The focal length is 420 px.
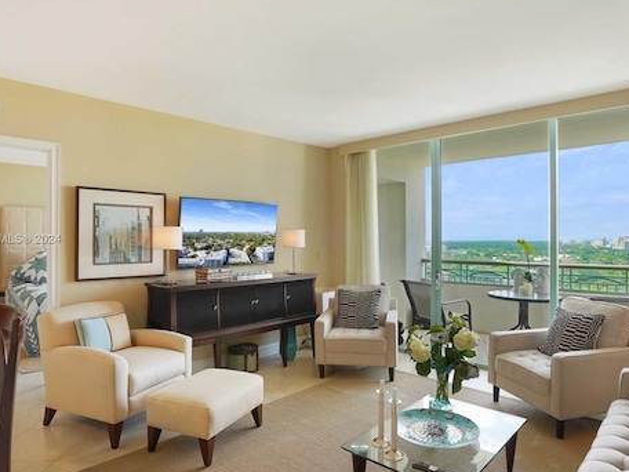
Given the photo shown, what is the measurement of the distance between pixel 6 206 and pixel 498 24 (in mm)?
6649

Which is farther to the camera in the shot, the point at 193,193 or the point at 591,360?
the point at 193,193

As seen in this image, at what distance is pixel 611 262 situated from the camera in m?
3.69

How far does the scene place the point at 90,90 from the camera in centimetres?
356

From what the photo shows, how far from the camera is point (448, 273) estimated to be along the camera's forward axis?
15.5 ft

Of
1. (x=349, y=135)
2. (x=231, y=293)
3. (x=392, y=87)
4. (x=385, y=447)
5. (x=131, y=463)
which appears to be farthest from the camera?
(x=349, y=135)

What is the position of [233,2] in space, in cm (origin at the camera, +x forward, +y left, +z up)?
(220, 41, 121)

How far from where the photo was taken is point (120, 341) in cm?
333

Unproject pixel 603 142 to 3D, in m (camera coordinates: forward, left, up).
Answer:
(3.73, -2.61, 0.84)

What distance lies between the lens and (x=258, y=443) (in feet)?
9.02

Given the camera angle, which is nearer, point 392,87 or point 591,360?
point 591,360

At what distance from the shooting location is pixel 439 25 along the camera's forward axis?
242 centimetres

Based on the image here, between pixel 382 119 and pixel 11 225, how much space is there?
5.46 m

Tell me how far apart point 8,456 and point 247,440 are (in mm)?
1557

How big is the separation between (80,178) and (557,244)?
4.36m

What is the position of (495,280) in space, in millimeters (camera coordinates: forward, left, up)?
(4447, -1949, -481)

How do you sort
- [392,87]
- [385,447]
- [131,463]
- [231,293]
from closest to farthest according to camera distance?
[385,447] → [131,463] → [392,87] → [231,293]

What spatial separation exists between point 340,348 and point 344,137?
2.57 meters

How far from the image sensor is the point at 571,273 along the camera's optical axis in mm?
3890

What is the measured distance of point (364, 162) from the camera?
541 centimetres

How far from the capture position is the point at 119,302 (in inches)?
145

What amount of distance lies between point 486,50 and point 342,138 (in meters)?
2.62

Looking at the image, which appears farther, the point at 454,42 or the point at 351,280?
the point at 351,280
